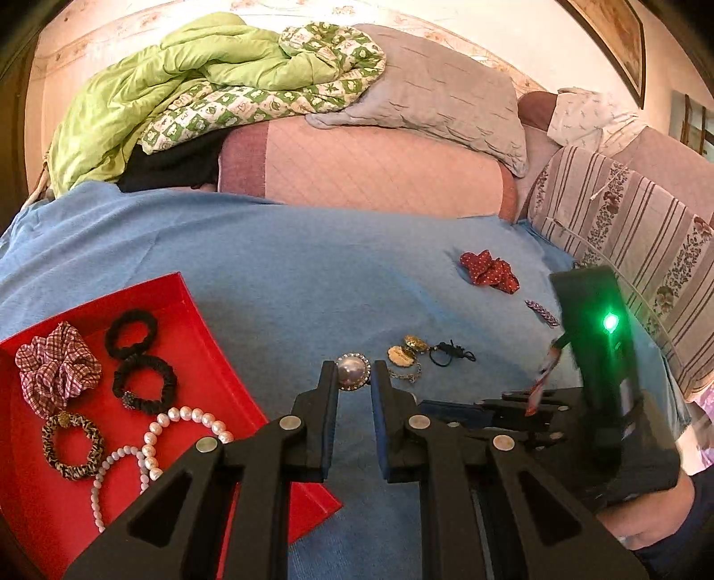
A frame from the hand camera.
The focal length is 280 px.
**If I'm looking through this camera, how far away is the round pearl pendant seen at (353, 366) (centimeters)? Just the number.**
12.3

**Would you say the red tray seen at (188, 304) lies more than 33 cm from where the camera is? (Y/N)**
N

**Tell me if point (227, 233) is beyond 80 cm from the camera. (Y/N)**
N

